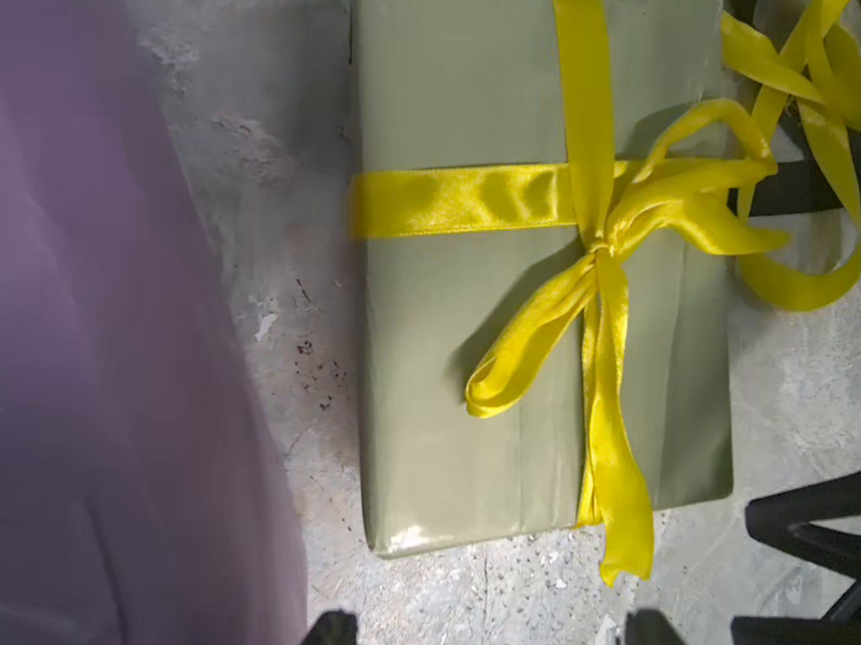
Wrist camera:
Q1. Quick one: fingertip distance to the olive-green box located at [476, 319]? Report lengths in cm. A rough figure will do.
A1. 11 cm.

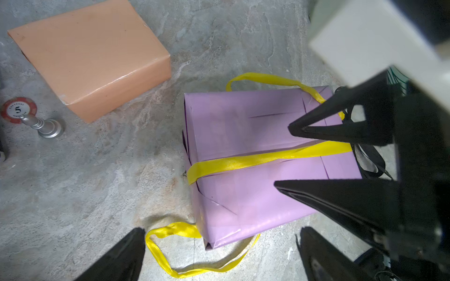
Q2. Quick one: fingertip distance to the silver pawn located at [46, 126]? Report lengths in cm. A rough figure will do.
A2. 30 cm.

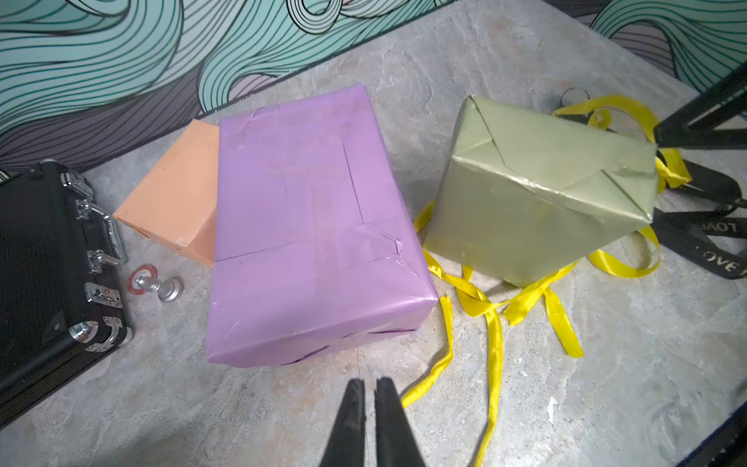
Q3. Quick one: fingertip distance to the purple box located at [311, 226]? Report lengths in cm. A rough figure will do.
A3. 15 cm.

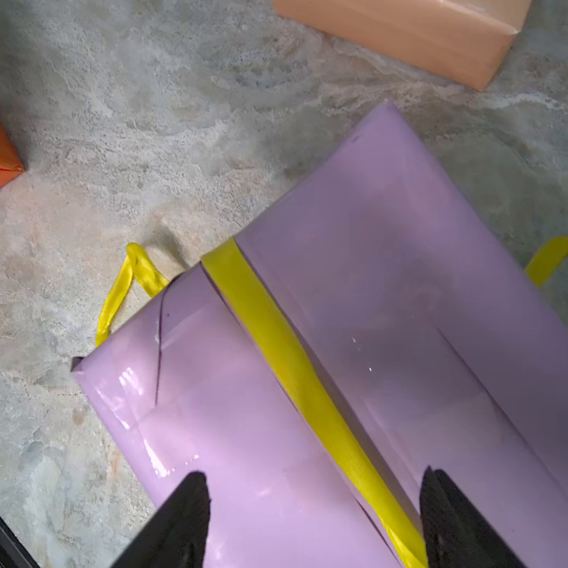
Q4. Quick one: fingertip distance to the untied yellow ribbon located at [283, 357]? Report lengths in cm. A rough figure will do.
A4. 5 cm.

